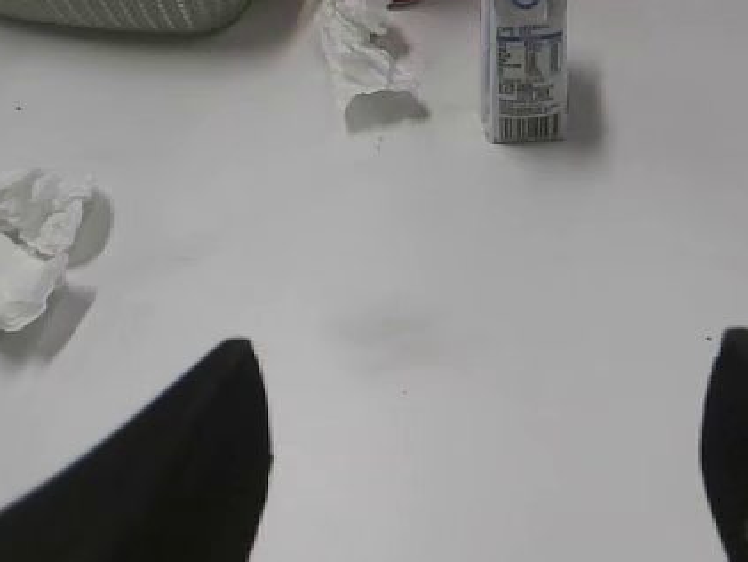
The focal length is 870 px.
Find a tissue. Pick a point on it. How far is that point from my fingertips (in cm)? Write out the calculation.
Where the fingertips would meet: at (491, 406), depth ≈ 12.1 cm
Tissue: at (363, 64), depth ≈ 46.2 cm
Forward = object depth - fingertip depth = 46.2 - 12.1 = 34.1 cm
Right of the fingertips ≈ -7.1 cm
Down from the fingertips ≈ -10.9 cm
Total distance = √(forward² + right² + down²) = √(34.1² + (-7.1)² + (-10.9)²) = 36.5 cm
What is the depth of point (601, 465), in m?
0.35
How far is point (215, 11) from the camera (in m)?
0.49
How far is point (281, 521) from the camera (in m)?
0.34
